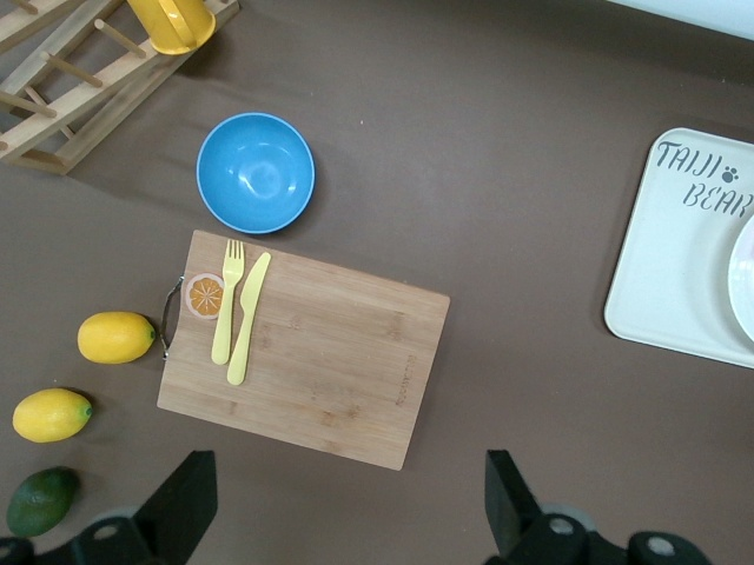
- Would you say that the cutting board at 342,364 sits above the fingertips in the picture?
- Yes.
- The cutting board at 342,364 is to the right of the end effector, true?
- No.
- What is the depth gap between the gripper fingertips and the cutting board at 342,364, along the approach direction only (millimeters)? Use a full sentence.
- In the pointing direction, the distance still to close between the jaws and the cutting board at 342,364 is 410 mm.
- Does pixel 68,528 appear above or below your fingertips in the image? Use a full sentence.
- Pixel 68,528 appears below the fingertips in the image.
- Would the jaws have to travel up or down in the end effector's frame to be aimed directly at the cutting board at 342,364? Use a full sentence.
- In the gripper's frame, pointing straight at the cutting board at 342,364 requires the gripper to move down.
